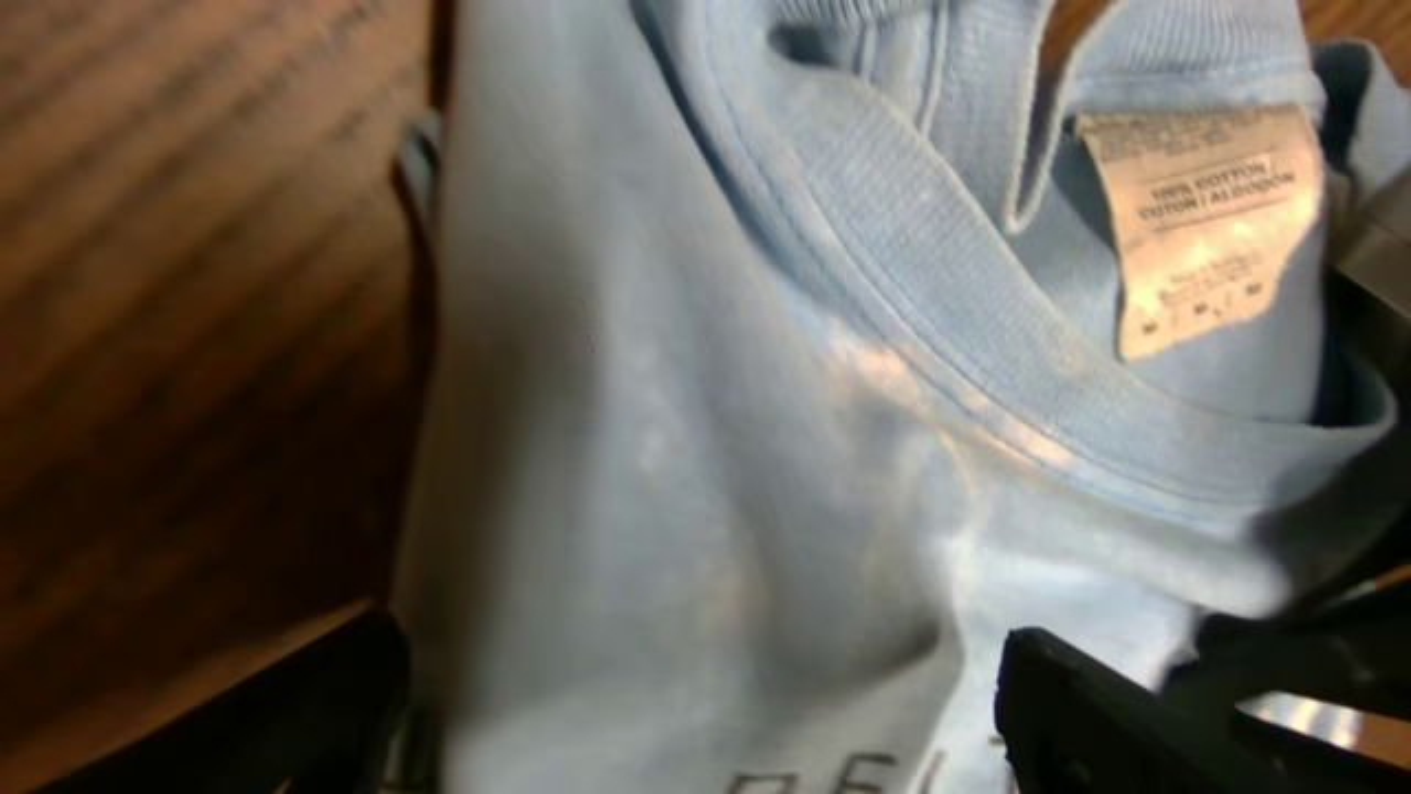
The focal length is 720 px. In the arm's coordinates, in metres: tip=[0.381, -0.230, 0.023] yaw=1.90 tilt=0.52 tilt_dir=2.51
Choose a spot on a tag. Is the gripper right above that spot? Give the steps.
Tag: pixel (1213, 175)
Where the gripper would land: (644, 587)
Offset right in the picture ~ 0.128 m
Offset up in the picture ~ 0.072 m
Picture right, in the arm's axes = (cos(yaw), sin(yaw)) = (cos(1.90), sin(1.90)) = (-0.323, 0.946)
Picture up, in the arm's axes = (-sin(yaw), cos(yaw)) = (-0.946, -0.323)
Move = offset right * picture right + offset up * picture up = 0.128 * (-0.323, 0.946) + 0.072 * (-0.946, -0.323) = (-0.109, 0.098) m
New position = tip + move = (0.381, -0.230) + (-0.109, 0.098) = (0.272, -0.132) m
Distance to move = sqrt((-0.109)**2 + 0.098**2) = 0.147 m
Lined up (within 0.02 m)? 0.147 >= 0.02, so no
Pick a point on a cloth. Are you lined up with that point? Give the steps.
Cloth: pixel (821, 462)
Where the gripper would land: (644, 587)
Offset right in the picture ~ 0.033 m
Offset up in the picture ~ 0.018 m
Picture right, in the arm's axes = (cos(yaw), sin(yaw)) = (cos(1.90), sin(1.90)) = (-0.323, 0.946)
Picture up, in the arm's axes = (-sin(yaw), cos(yaw)) = (-0.946, -0.323)
Move = offset right * picture right + offset up * picture up = 0.033 * (-0.323, 0.946) + 0.018 * (-0.946, -0.323) = (-0.028, 0.025) m
New position = tip + move = (0.381, -0.230) + (-0.028, 0.025) = (0.353, -0.205) m
Distance to move = sqrt((-0.028)**2 + 0.025**2) = 0.038 m
Lined up (within 0.02 m)? 0.038 >= 0.02, so no
